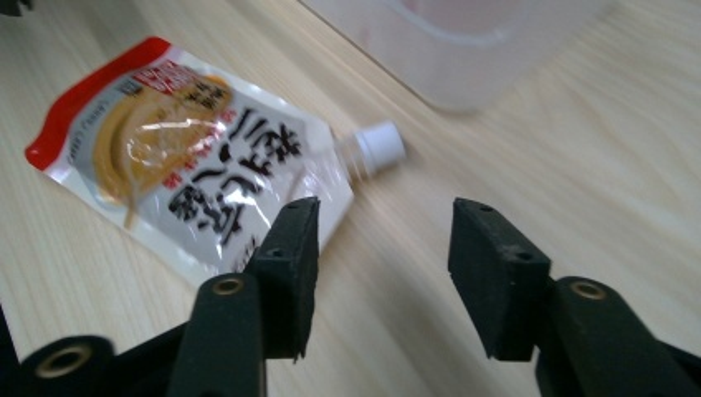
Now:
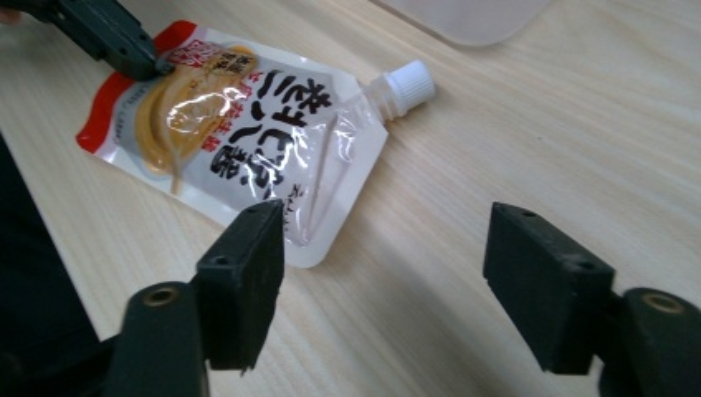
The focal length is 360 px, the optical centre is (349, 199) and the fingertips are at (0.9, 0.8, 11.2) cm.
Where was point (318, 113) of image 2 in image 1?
[285, 163]
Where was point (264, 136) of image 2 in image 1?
[228, 181]
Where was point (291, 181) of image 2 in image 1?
[250, 231]
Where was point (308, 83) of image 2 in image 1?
[280, 129]
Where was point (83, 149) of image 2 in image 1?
[32, 165]
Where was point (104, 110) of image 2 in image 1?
[60, 125]
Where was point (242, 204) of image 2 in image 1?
[197, 249]
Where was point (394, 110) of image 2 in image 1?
[362, 170]
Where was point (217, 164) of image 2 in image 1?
[175, 203]
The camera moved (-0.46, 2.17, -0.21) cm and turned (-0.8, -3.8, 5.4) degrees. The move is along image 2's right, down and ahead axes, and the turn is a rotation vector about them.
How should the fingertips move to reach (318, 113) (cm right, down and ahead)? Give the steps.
In image 1: (285, 163)
Lens distortion: small
Corrected for the turn = (285, 163) rotated by (0.8, 3.8, -5.4) degrees = (306, 163)
Shift in y = 163 - 113 = 50 px
Pixels from centre = 163 - 199 = -36 px
Depth = (focal length · move down - pixels from centre · move ahead) / shift = (360 · 2.17 - (-36) · (-0.21)) / 50 = (781.2 - 7.56) / 50 = 773.64 / 50 = 15.5 cm
Right of the camera = (x - centre x) · depth / focal length = (318 - 349) · 15.5 / 360 = -1.3 cm
Down from the camera = (y - centre y) · depth / focal length = (113 - 199) · 15.5 / 360 = -3.7 cm
Offset = (right, down, depth) - fingertips = (-1.3, -3.7, 15.5) - (0.9, 0.8, 11.2) = (-2.2, -4.5, 4.3) cm
If I closed now, would that point be between the fingertips? no
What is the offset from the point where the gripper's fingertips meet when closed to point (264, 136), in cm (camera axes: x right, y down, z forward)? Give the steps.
In image 1: (228, 181)
Lens distortion: small
Corrected for the turn = (228, 181) rotated by (0.8, 3.8, -5.4) degrees = (253, 187)
Shift in y = 187 - 136 = 51 px
Pixels from centre = 187 - 199 = -12 px
Depth = (focal length · move down - pixels from centre · move ahead) / shift = (360 · 2.17 - (-12) · (-0.21)) / 51 = (781.2 - 2.52) / 51 = 778.68 / 51 = 15.3 cm
Right of the camera = (x - centre x) · depth / focal length = (264 - 349) · 15.3 / 360 = -3.6 cm
Down from the camera = (y - centre y) · depth / focal length = (136 - 199) · 15.3 / 360 = -2.7 cm
Offset = (right, down, depth) - fingertips = (-3.6, -2.7, 15.3) - (0.9, 0.8, 11.2) = (-4.5, -3.5, 4.1) cm
If I closed now, would that point be between the fingertips? no
